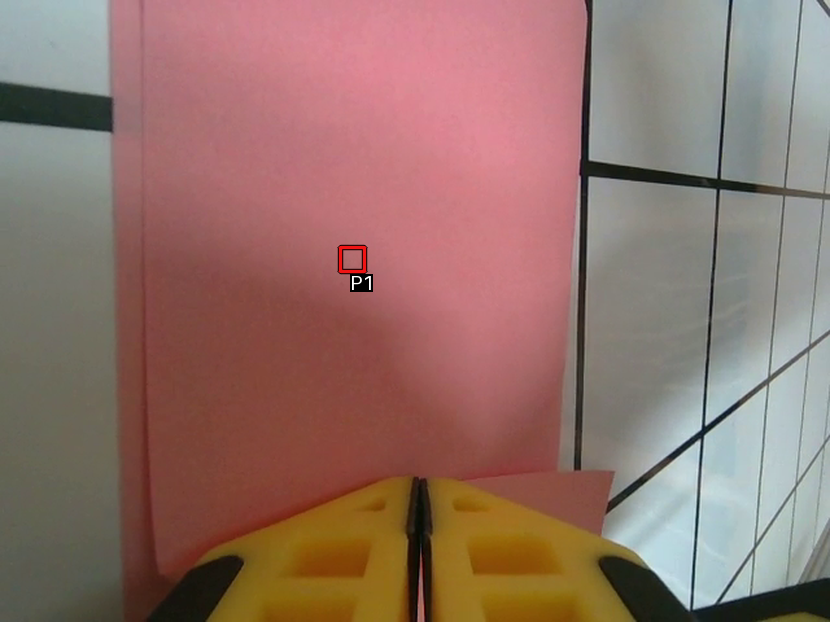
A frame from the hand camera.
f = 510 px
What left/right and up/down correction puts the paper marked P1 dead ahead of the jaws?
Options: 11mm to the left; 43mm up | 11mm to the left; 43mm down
11mm to the left; 43mm up
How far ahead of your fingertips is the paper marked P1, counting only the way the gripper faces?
10mm
